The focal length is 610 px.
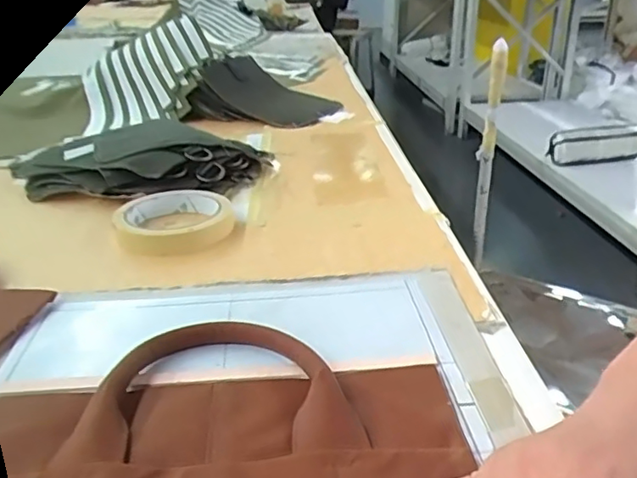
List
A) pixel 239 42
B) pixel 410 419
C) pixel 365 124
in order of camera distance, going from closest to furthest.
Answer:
pixel 410 419 < pixel 365 124 < pixel 239 42

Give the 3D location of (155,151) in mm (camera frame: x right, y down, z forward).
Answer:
(-158, -85, 591)

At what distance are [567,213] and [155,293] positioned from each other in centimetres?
234.9

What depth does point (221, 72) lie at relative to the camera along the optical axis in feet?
2.828

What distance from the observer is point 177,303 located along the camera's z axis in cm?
40.7

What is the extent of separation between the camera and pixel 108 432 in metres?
0.278

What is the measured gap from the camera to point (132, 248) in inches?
18.62

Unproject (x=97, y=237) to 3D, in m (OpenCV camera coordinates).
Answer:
(-0.183, -0.001, 0.502)

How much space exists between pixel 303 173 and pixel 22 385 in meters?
0.371

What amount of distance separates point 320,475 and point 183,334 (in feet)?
0.429

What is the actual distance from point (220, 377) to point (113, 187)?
30.4cm

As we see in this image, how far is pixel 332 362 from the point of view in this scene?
33.8cm

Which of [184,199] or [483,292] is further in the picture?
[184,199]

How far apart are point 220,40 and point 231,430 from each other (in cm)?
139.9

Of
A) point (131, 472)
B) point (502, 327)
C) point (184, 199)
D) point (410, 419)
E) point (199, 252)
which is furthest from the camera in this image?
point (184, 199)

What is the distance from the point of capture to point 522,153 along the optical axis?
6.965 ft

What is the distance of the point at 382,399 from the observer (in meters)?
0.307

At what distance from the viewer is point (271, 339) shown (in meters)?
0.349

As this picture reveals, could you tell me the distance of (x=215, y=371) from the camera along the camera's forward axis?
0.334 m

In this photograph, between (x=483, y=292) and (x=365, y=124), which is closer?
(x=483, y=292)

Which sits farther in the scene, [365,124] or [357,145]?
[365,124]

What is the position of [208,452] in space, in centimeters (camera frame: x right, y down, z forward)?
(-4.9, 9.5, 27.1)
